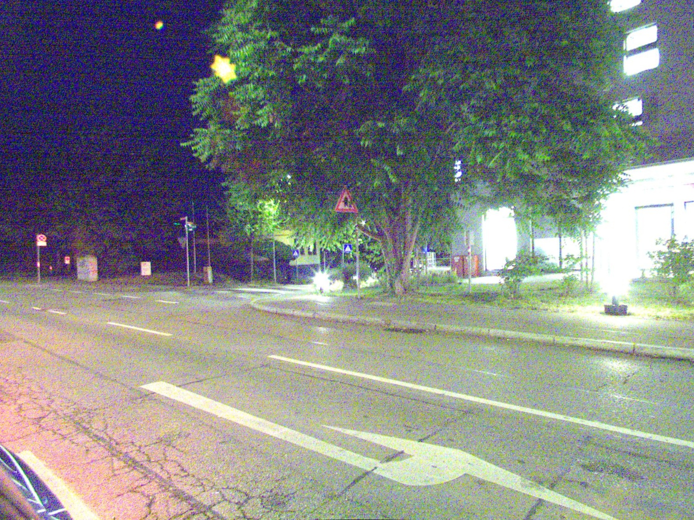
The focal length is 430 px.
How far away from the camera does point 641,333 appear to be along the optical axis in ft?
21.8

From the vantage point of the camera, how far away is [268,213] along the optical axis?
109 ft

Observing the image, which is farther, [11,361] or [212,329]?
[212,329]

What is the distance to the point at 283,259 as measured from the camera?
130 ft

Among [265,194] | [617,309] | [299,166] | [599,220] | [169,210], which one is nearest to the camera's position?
[617,309]

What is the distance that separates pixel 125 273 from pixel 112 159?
7646mm

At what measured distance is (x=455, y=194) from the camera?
10.9 metres

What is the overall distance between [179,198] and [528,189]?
27.3m

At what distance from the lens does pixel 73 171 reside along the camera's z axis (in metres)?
32.4

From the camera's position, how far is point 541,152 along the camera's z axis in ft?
26.2

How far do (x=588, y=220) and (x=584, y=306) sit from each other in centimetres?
195

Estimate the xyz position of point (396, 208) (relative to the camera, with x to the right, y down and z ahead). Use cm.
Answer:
(146, -146, 1254)

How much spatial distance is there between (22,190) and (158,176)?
1546cm

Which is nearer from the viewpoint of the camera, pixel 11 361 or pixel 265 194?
pixel 11 361

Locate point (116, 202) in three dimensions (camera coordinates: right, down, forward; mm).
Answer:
(-16671, -4069, 32207)

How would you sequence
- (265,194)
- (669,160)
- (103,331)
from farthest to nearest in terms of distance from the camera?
1. (669,160)
2. (265,194)
3. (103,331)

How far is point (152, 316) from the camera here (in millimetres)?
11587

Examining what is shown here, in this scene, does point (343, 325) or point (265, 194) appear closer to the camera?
point (343, 325)

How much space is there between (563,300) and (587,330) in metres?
3.55

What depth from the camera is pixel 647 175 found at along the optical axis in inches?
674

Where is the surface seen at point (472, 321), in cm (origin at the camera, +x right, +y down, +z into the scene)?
(245, 117, 835)

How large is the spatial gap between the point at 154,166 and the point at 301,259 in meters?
17.1

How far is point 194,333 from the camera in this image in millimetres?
8659
